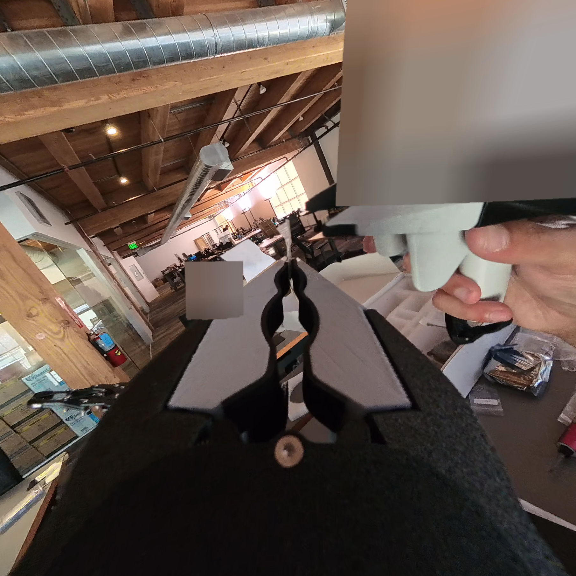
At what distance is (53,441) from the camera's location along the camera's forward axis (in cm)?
328.7

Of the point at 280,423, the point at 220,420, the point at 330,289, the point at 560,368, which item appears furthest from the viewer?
the point at 280,423

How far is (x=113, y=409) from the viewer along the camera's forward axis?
64mm

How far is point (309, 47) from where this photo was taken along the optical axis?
2874 millimetres

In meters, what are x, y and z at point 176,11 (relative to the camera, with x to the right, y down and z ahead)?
(-0.881, -2.193, 2.029)

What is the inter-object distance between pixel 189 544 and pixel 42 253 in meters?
4.292

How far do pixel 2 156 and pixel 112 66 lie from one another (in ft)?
9.093

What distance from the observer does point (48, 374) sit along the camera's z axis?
127.81 inches

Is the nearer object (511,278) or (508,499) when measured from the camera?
(508,499)

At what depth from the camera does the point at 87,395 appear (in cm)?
31.1

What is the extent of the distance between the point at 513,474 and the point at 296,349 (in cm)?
114.6

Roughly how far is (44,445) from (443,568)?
4.799m

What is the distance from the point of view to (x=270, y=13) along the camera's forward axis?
2.199 m

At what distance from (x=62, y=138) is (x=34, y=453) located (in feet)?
12.329

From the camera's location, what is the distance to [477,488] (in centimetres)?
4.9

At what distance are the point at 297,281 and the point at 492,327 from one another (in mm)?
168

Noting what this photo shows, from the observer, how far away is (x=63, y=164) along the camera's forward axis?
342.3cm

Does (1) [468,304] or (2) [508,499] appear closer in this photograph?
(2) [508,499]

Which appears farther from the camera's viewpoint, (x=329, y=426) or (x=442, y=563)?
(x=329, y=426)

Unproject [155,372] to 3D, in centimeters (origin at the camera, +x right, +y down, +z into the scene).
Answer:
(-3.7, 2.4, 7.3)

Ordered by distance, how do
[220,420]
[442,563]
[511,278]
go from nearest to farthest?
[442,563] < [220,420] < [511,278]

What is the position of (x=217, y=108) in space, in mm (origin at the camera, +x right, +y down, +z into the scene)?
(-1196, -3039, 4338)

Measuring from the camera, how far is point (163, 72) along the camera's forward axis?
7.280ft
